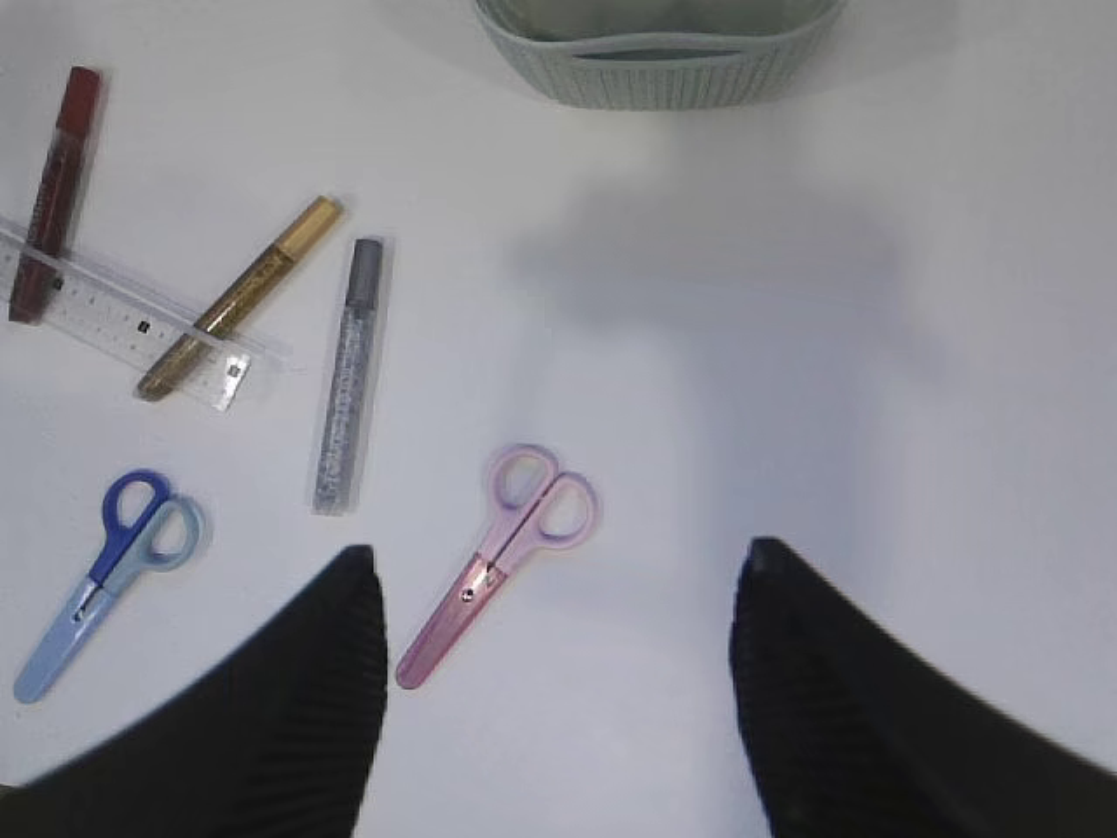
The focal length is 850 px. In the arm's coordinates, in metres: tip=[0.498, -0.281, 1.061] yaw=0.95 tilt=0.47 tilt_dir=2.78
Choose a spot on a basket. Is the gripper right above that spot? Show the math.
Basket: at (655, 44)
Where the gripper would land: (619, 454)
Gap right in the image: about 0.017 m
Gap up in the image: about 0.156 m
Image right, in the arm's axes = (cos(yaw), sin(yaw)) = (cos(0.95), sin(0.95)) = (0.582, 0.813)
Image up, in the arm's axes = (-sin(yaw), cos(yaw)) = (-0.813, 0.582)
Move = gap right * image right + gap up * image up = 0.017 * (0.582, 0.813) + 0.156 * (-0.813, 0.582) = (-0.117, 0.105) m
Target = tip + move = (0.498, -0.281) + (-0.117, 0.105) = (0.381, -0.176) m
Length of the move = sqrt((-0.117)^2 + 0.105^2) = 0.157 m
Lined up (within 0.02 m)? 0.157 >= 0.02, so no
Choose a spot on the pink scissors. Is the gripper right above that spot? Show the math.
Pink scissors: at (496, 585)
Where the gripper would land: (619, 454)
Gap right in the image: about -0.056 m
Gap up in the image: about -0.058 m
Image right, in the arm's axes = (cos(yaw), sin(yaw)) = (cos(0.95), sin(0.95)) = (0.582, 0.813)
Image up, in the arm's axes = (-sin(yaw), cos(yaw)) = (-0.813, 0.582)
Move = gap right * image right + gap up * image up = -0.056 * (0.582, 0.813) + (-0.058) * (-0.813, 0.582) = (0.015, -0.079) m
Target = tip + move = (0.498, -0.281) + (0.015, -0.079) = (0.513, -0.360) m
Length of the move = sqrt(0.015^2 + (-0.079)^2) = 0.080 m
Lined up (within 0.02 m)? 0.080 >= 0.02, so no
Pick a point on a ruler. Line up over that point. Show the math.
Ruler: at (121, 316)
Where the gripper would land: (619, 454)
Gap right in the image: about -0.236 m
Gap up in the image: about 0.066 m
Image right, in the arm's axes = (cos(yaw), sin(yaw)) = (cos(0.95), sin(0.95)) = (0.582, 0.813)
Image up, in the arm's axes = (-sin(yaw), cos(yaw)) = (-0.813, 0.582)
Move = gap right * image right + gap up * image up = -0.236 * (0.582, 0.813) + 0.066 * (-0.813, 0.582) = (-0.191, -0.153) m
Target = tip + move = (0.498, -0.281) + (-0.191, -0.153) = (0.307, -0.434) m
Length of the move = sqrt((-0.191)^2 + (-0.153)^2) = 0.245 m
Lined up before moving (within 0.02 m)? 0.245 >= 0.02, so no
